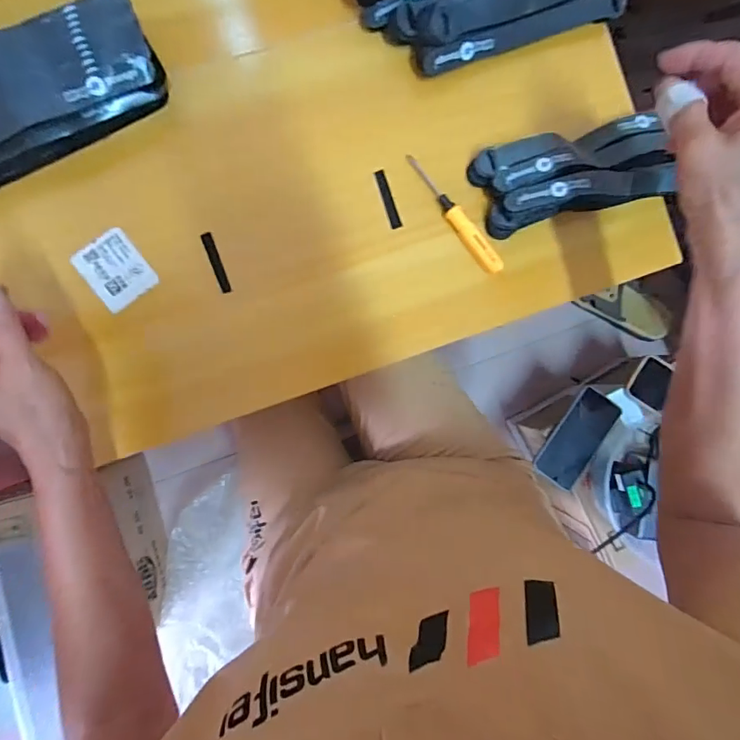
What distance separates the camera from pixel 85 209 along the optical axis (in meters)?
0.40

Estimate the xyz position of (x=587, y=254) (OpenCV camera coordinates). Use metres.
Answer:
(0.207, -0.110, 0.446)

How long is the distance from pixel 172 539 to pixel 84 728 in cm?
52.6

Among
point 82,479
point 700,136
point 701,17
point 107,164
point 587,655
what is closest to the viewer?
point 587,655

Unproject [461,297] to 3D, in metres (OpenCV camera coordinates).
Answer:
(0.083, -0.066, 0.424)

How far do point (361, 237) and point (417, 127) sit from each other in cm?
11.3

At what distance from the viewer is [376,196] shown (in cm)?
42.2

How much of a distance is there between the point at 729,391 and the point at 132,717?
1.448ft

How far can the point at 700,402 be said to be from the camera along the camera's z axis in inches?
12.43

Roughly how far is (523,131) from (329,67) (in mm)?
187

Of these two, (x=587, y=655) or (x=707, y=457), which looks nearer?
(x=587, y=655)

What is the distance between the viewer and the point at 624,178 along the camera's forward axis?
39.9 centimetres

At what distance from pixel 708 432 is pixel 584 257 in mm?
201

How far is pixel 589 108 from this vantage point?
1.425 feet

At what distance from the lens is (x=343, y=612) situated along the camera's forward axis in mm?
266

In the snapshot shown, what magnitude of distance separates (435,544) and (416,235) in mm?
264

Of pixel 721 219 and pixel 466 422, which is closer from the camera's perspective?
pixel 721 219

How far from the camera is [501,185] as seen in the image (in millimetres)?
404

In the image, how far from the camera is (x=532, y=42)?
0.43 m

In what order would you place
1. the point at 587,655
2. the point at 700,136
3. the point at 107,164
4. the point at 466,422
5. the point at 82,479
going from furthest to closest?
the point at 466,422
the point at 107,164
the point at 82,479
the point at 700,136
the point at 587,655

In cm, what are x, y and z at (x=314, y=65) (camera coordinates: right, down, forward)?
(-5.0, -27.2, 41.9)

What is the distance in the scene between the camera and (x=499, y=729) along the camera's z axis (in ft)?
0.60

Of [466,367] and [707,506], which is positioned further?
[466,367]
